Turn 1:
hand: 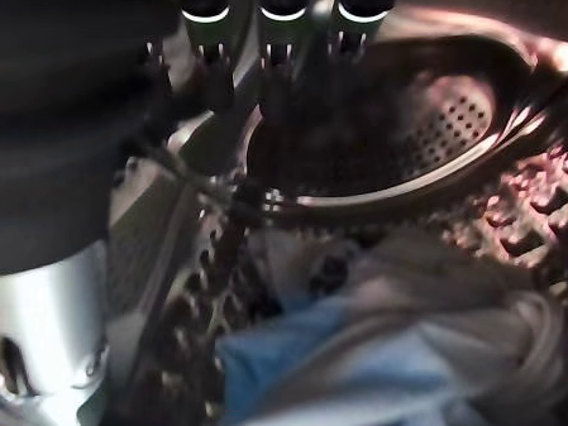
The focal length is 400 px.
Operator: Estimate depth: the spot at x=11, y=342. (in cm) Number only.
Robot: 7.5
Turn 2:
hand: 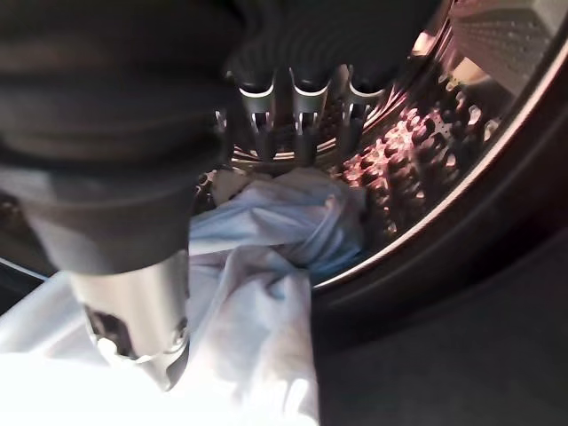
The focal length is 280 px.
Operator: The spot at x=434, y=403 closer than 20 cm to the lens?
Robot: yes
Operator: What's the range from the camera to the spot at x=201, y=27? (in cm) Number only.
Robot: 4.7
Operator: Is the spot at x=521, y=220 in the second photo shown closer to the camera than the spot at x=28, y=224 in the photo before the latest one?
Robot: no
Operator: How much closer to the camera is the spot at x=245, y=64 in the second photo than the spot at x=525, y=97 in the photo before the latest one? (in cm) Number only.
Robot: 42.2
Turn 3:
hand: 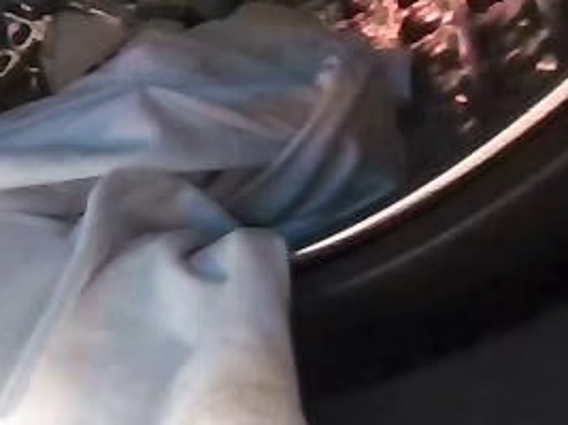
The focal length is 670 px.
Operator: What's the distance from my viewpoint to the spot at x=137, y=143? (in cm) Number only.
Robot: 21.2
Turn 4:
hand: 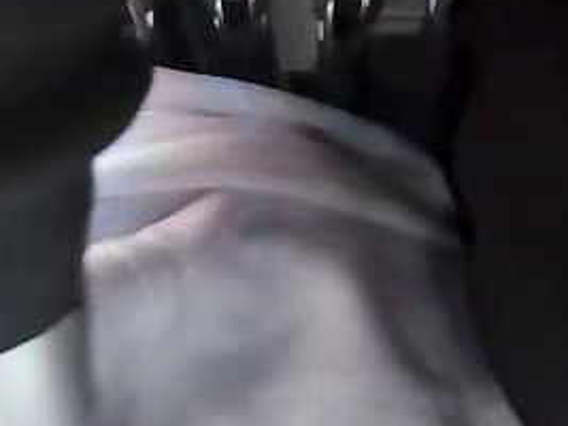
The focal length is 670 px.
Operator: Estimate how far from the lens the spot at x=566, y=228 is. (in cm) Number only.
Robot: 10.3
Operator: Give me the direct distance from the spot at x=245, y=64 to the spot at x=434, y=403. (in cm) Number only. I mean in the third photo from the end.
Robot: 11.3
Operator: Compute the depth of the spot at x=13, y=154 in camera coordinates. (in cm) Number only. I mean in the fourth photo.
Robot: 6.0
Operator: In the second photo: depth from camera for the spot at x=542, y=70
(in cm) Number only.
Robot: 8.8
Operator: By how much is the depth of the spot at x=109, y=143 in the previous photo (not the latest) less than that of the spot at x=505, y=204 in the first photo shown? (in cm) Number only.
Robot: 25.4
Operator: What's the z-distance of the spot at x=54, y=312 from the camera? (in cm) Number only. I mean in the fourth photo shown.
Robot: 7.5
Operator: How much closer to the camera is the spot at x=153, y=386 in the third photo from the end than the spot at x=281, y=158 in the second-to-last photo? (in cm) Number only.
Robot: 14.1
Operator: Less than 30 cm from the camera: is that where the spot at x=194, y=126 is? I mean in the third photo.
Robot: yes
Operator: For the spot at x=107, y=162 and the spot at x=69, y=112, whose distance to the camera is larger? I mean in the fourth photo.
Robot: spot at x=107, y=162
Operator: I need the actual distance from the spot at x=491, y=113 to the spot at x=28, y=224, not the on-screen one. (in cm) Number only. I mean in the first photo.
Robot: 53.6
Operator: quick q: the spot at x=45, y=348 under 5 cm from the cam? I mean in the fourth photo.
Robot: no
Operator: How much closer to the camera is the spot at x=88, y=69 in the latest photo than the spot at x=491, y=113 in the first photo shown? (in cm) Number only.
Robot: 44.1
